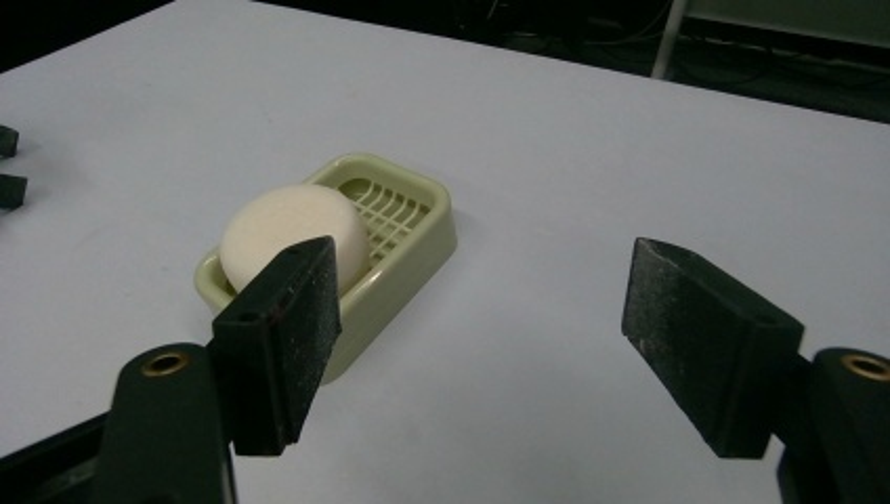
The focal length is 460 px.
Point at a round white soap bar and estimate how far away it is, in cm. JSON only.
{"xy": [299, 215], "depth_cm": 20.9}
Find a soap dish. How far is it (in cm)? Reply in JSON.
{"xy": [399, 200], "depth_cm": 26.6}
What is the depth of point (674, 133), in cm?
31.2
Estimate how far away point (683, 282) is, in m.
0.082
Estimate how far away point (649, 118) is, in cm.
32.5
